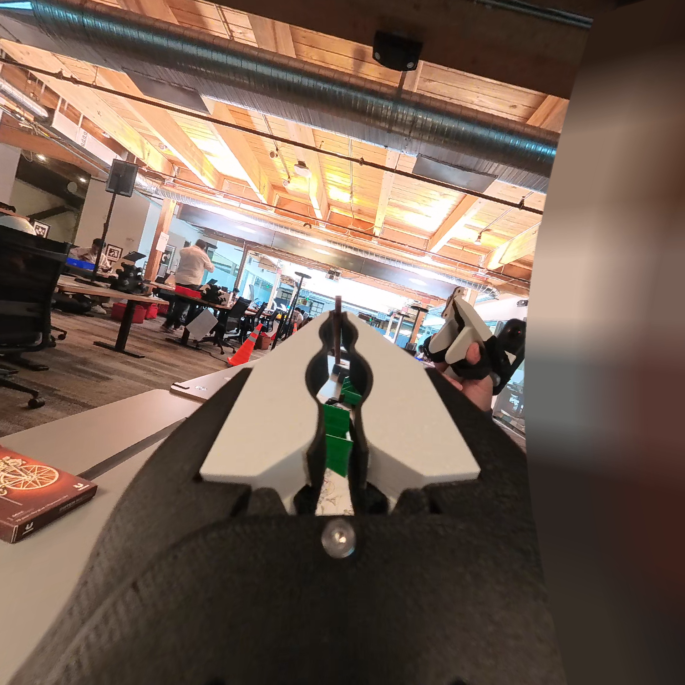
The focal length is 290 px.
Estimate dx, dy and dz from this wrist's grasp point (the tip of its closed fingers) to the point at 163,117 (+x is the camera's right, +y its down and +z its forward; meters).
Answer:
(-2.803, -3.495, 4.340)

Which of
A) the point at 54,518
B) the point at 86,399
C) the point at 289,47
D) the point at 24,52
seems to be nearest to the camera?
the point at 54,518

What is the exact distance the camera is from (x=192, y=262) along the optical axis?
15.408 ft

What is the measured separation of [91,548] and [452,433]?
45.4 cm

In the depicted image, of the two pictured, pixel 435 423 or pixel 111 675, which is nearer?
pixel 111 675

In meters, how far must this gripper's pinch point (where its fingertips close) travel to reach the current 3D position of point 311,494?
0.414

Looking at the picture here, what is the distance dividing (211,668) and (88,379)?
10.195 ft

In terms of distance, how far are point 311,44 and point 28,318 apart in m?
3.226

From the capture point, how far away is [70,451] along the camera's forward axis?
0.470 meters

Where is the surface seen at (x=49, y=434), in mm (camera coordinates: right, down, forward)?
(-502, 157, 493)

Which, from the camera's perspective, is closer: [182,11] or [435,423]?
[435,423]

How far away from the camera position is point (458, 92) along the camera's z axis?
273.0cm

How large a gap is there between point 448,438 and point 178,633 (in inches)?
2.43

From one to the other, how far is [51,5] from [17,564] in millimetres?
3899

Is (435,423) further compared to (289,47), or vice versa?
(289,47)

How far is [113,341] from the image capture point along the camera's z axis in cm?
361.2

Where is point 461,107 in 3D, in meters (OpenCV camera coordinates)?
(0.885, -1.752, 2.143)

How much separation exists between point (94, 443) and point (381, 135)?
107.46 inches

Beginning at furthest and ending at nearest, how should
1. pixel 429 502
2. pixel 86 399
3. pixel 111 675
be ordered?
1. pixel 86 399
2. pixel 429 502
3. pixel 111 675

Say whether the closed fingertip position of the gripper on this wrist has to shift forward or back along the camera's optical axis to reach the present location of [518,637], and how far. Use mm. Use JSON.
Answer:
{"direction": "back", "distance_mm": 112}

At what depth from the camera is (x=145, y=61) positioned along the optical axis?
2.328m

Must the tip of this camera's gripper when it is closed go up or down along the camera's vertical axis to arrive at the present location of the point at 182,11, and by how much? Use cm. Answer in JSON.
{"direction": "up", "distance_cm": 319.1}

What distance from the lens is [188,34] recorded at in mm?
2198

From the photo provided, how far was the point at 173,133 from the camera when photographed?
4781 mm

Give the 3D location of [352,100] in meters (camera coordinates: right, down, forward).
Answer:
(0.074, -1.835, 2.181)

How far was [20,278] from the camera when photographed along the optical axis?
1.528 metres

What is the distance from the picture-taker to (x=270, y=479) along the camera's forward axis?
0.209 ft
